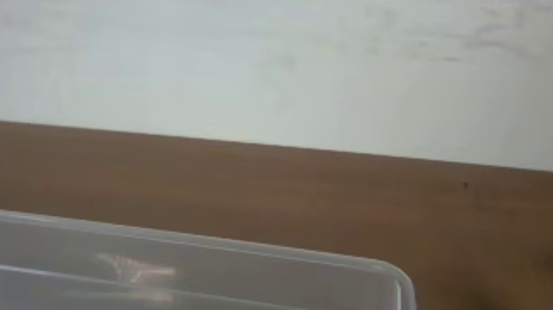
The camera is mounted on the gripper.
> Can you tell how much farther the camera is from pixel 456,278 than from pixel 118,302? In inches, please. Number only.
4.7
> Can you tell how much farther the camera is from pixel 405,154 than from pixel 48,241? In inches, please. Number only.
13.1
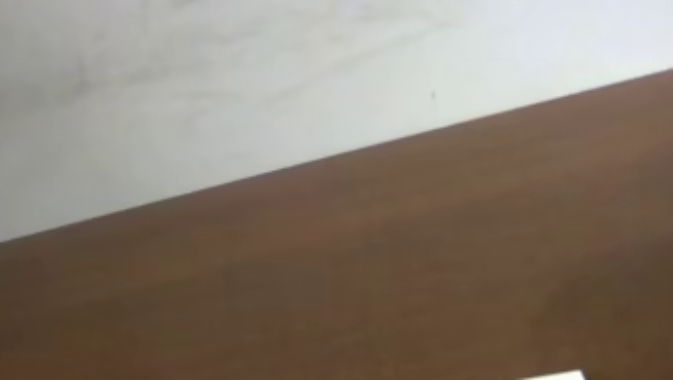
> Can you tell how much farther the camera is from pixel 275,52 than from pixel 653,239? In inches, please. Number only.
7.4
> Can you tell how much farther the camera is from pixel 540,243 than from pixel 470,366? In inches, please. Number only.
3.5
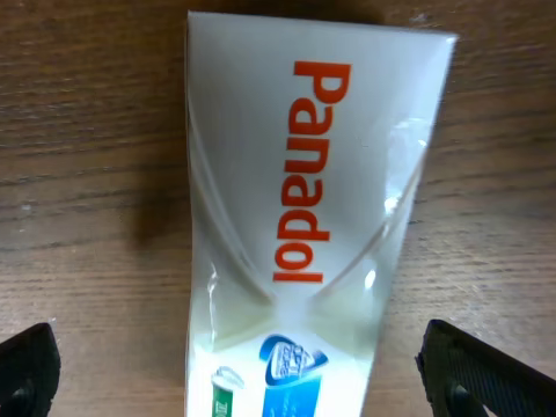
> Can you tell how much farther the camera is from pixel 20,145 than from pixel 315,108? In inches, please. Number only.
1.0
